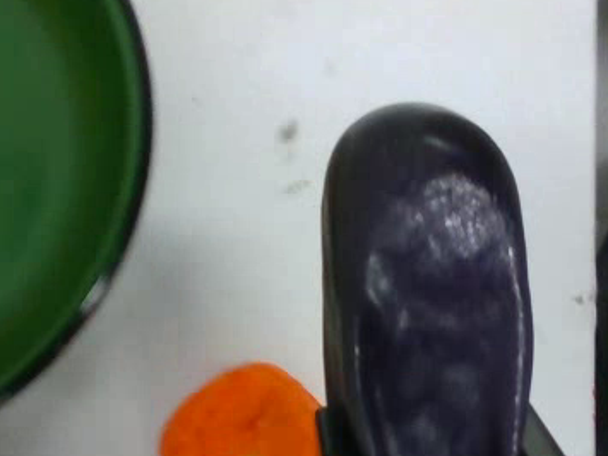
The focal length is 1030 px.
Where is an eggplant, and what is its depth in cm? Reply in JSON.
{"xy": [434, 395], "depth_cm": 17.0}
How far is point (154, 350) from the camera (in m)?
0.347
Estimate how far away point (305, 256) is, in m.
0.353
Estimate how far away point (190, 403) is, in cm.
30.4
